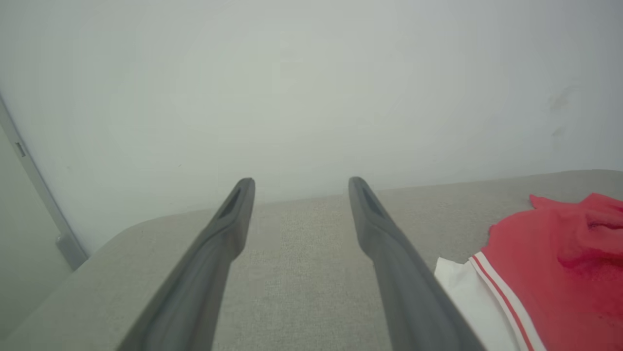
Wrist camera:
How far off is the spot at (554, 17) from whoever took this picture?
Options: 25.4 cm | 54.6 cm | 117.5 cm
54.6 cm
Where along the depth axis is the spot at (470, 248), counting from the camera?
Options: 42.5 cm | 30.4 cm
30.4 cm
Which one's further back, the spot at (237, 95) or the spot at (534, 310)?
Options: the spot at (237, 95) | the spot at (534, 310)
the spot at (237, 95)
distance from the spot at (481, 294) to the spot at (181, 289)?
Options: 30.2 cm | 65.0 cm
30.2 cm
